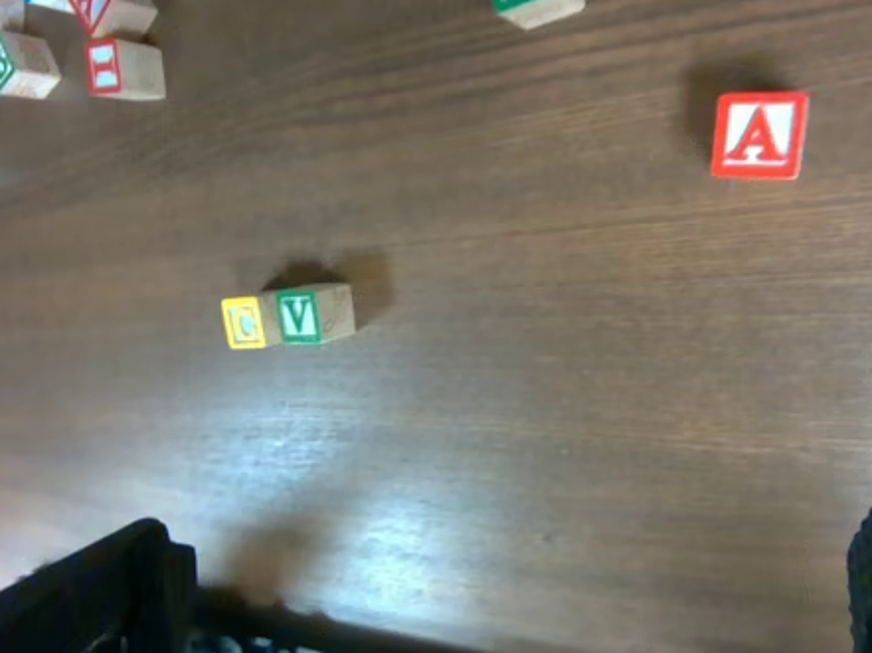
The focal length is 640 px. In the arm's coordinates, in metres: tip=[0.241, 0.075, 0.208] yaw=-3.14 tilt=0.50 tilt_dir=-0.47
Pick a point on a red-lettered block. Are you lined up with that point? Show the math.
Red-lettered block: pixel (123, 62)
Where the gripper would land: (704, 313)
Gap right in the image ≈ -0.339 m
Gap up in the image ≈ 0.129 m
Image right, in the arm's axes = (cos(yaw), sin(yaw)) = (cos(-3.14), sin(-3.14)) = (-1.000, -0.002)
Image up, in the arm's axes = (-sin(yaw), cos(yaw)) = (0.002, -1.000)
Move = gap right × image right + gap up × image up = -0.339 × (-1.000, -0.002) + 0.129 × (0.002, -1.000) = (0.339, -0.128) m
Goal = tip + move = (0.241, 0.075) + (0.339, -0.128) = (0.580, -0.053) m
Distance to move = √(0.339² + (-0.128)²) = 0.362 m
Lined up (within 0.02 m)? 0.362 ≥ 0.02, so no
